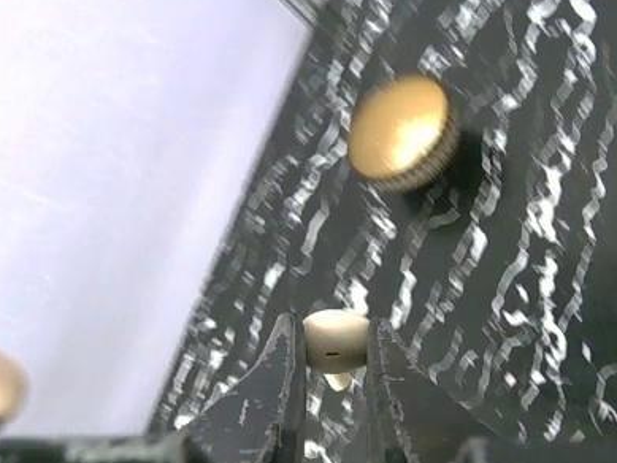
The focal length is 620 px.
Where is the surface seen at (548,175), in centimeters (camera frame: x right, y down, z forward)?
(19.8, -4.7, 50.4)

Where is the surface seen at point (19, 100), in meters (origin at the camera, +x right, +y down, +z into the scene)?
(-0.287, -0.130, 0.640)

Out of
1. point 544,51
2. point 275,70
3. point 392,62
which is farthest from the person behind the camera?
point 275,70

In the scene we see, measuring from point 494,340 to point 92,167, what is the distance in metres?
0.465

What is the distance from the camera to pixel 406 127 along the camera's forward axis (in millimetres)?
557

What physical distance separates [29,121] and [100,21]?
5.30 inches

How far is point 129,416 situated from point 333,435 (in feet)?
1.022

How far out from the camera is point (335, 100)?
737 mm

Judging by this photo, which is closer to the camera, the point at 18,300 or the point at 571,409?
the point at 571,409

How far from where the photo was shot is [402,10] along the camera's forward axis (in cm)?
72.7

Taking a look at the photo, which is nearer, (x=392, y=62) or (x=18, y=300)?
(x=18, y=300)

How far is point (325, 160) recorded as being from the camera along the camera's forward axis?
70.2 cm

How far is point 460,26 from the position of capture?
650 millimetres

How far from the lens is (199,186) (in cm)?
78.5

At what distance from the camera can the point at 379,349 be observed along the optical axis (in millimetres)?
119

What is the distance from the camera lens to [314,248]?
65.3 centimetres

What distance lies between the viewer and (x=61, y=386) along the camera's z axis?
2.262 feet

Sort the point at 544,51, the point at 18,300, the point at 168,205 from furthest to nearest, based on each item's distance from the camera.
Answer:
1. the point at 168,205
2. the point at 18,300
3. the point at 544,51

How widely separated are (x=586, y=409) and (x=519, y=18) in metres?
0.382

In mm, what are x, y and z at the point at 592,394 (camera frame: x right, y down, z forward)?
(194, 111, 409)

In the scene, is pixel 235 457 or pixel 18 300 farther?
pixel 18 300

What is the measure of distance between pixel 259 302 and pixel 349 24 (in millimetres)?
368
